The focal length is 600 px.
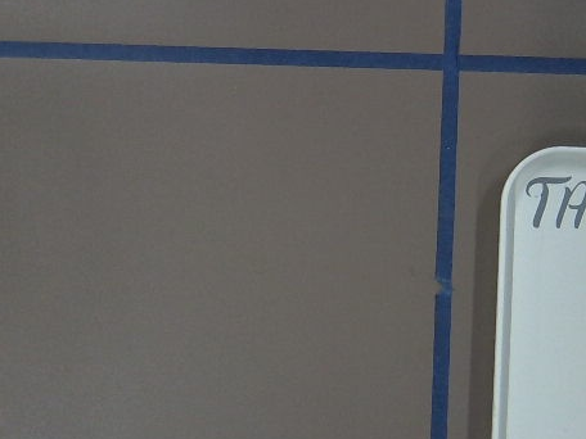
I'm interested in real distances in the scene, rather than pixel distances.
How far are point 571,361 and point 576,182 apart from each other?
0.353 feet

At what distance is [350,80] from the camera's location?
0.360 metres

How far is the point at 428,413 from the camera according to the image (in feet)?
1.186

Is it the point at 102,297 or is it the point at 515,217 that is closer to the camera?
the point at 515,217

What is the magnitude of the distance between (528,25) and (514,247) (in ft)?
0.442

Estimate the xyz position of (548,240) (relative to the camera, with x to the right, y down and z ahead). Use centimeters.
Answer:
(15.3, 1.3, 35.1)

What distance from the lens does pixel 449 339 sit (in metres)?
0.359

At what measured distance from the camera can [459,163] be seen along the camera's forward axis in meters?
0.356

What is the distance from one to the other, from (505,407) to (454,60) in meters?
0.212

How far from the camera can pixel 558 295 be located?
352 millimetres

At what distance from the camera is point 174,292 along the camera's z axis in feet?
1.220

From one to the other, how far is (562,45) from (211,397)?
0.302 meters

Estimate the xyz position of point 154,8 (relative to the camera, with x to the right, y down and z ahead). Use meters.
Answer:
(-0.084, -0.129, 0.368)

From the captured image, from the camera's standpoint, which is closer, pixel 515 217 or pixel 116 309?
pixel 515 217

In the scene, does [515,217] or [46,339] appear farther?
[46,339]

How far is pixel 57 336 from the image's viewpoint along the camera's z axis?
37.8 centimetres

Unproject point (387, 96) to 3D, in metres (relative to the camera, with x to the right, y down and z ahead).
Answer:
(0.057, -0.075, 0.358)

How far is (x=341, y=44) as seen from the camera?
1.179 feet

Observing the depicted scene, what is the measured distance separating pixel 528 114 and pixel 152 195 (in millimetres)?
234

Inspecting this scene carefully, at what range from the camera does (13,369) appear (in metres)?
0.380

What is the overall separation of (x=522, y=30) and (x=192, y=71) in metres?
0.202
